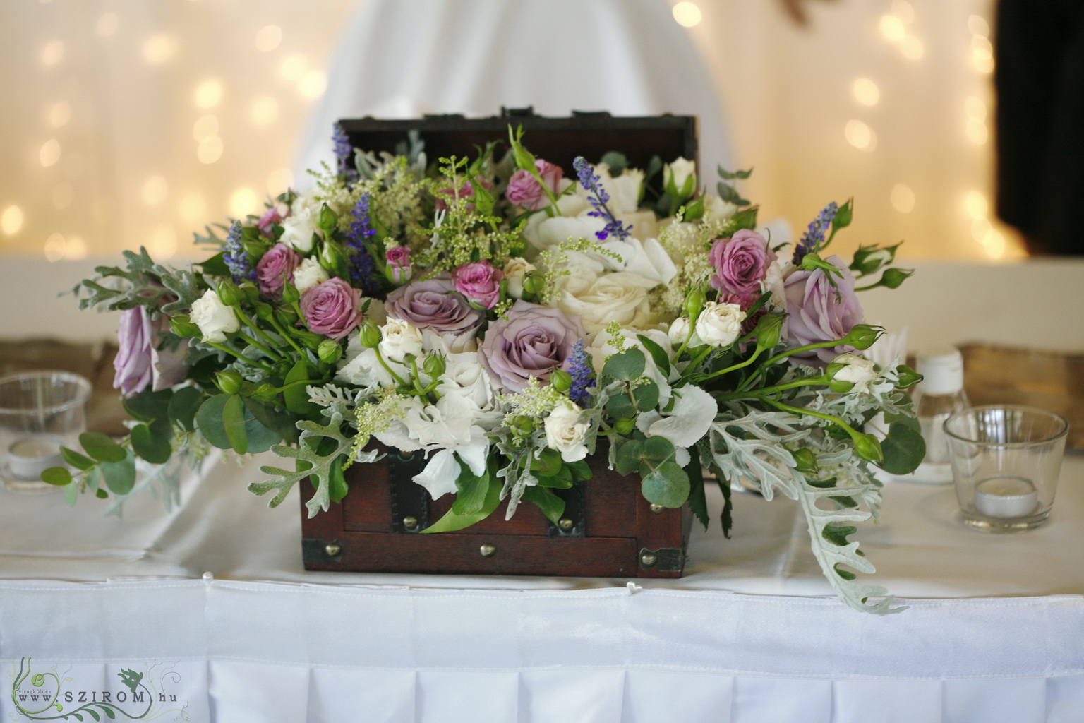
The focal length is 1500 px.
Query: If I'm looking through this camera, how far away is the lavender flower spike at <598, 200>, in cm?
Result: 99.4 cm
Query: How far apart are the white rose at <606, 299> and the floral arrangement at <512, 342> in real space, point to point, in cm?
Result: 7.9 cm
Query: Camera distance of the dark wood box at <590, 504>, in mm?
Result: 978 mm
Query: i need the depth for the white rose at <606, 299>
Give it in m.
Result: 0.960 m
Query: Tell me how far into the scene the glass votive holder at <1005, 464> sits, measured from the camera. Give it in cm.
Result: 103.2 cm
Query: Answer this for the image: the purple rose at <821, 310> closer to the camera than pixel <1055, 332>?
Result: yes
